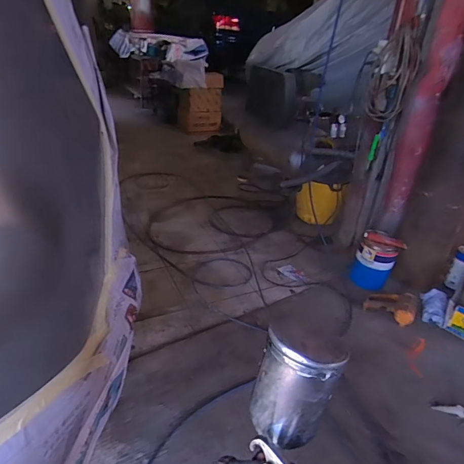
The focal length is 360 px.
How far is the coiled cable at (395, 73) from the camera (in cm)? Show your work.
Endpoints: (411, 25), (370, 118)
Real size ≈ 40.0 cm
Size in the image = √((411 - 370)² + (118 - 25)²) = 102 px
Depth = focal length × real size / size in the image = 360 × 40.0 / 102 = 141.2 cm
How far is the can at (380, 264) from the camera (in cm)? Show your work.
Endpoints: (387, 235), (362, 289)
Real size ≈ 26.6 cm
Size in the image = √((387 - 362)² + (289 - 235)²) = 60 px
Depth = focal length × real size / size in the image = 360 × 26.6 / 60 = 159.6 cm
